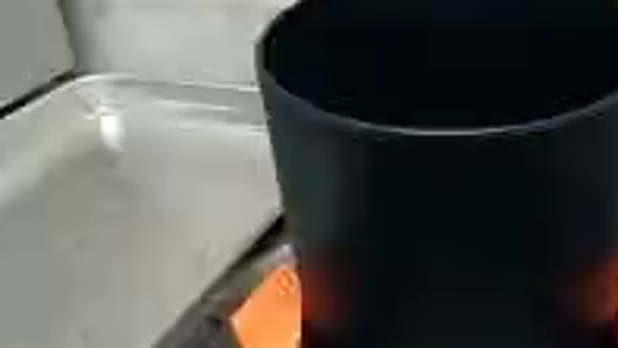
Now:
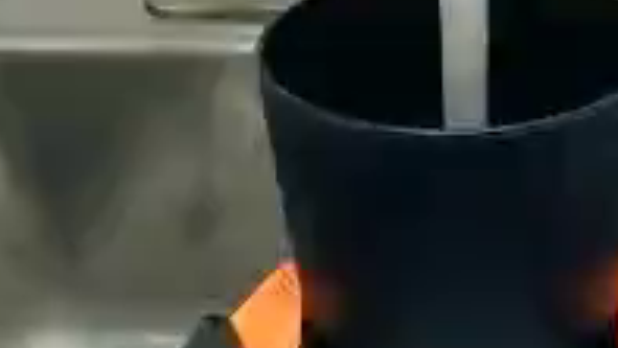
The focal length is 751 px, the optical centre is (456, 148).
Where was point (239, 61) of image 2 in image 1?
hidden
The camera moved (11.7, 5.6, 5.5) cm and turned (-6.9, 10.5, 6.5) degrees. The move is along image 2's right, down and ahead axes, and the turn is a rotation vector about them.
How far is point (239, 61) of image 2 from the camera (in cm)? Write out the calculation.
Same point in image 1: hidden, so can't triangulate
Estimated depth ≈ 36.1 cm
